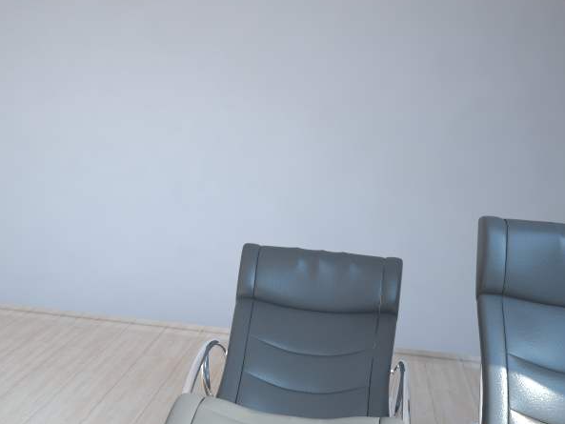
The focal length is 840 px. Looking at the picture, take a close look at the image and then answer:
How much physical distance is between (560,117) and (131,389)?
3082 mm

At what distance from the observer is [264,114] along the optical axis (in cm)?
553

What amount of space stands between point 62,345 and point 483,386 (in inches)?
121

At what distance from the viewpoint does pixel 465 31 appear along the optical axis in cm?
534

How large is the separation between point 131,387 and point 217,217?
147 centimetres

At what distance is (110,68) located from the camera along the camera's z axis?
5.59m

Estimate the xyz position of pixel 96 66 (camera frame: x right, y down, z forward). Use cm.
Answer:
(-123, -97, 560)

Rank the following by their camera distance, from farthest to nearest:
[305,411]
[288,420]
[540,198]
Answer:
[540,198] → [305,411] → [288,420]

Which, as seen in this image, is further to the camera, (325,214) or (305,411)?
(325,214)

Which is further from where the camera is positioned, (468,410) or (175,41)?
(175,41)

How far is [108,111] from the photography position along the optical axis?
18.5 ft

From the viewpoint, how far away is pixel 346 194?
5.54 m

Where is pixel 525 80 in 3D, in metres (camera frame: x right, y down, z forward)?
(1.50, -0.81, 5.34)

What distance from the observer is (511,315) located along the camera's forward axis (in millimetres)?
3071

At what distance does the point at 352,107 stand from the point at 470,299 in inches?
57.8

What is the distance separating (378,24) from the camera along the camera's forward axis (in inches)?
212

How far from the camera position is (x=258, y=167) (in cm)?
558

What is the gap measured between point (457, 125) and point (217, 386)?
2.23 meters

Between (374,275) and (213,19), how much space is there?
2.45 metres

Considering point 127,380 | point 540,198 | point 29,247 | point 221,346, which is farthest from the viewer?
point 29,247

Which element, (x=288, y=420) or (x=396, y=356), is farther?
(x=396, y=356)

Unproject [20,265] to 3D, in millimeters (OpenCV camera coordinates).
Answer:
(-1838, 373, 5839)

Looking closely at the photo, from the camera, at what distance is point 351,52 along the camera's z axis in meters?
5.43
